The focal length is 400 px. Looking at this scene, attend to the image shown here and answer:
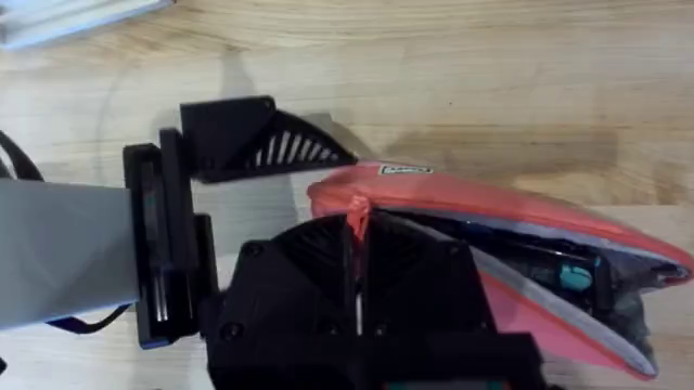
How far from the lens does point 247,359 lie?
0.108 m

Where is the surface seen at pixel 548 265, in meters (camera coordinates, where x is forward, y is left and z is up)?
(0.266, -0.132, -0.051)

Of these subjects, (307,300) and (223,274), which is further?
(223,274)

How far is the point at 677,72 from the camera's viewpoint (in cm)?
28.5

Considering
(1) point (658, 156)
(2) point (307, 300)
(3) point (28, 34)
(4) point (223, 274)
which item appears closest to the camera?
(2) point (307, 300)

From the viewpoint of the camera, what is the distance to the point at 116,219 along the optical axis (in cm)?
18.6

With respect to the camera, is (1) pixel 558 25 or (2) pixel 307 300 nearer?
(2) pixel 307 300

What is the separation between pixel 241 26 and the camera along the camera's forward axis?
1.129ft

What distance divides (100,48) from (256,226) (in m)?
0.226

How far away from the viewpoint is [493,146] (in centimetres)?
30.5

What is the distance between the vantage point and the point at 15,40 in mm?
375

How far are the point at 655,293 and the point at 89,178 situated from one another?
1.552ft

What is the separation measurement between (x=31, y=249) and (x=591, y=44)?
358 mm

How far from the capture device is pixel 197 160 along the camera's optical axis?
0.712 ft

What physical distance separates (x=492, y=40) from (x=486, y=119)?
0.062 meters

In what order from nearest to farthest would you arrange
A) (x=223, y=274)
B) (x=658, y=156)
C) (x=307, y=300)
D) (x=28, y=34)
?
(x=307, y=300), (x=658, y=156), (x=223, y=274), (x=28, y=34)

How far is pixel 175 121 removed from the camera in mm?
352

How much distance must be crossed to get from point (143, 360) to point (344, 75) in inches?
11.96

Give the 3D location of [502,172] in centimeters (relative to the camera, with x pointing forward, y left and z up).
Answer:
(30.3, -11.5, 1.3)

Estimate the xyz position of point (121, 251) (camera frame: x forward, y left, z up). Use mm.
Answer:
(185, 107, -29)

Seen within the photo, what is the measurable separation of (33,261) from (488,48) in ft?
1.012

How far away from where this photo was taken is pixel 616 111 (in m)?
0.291
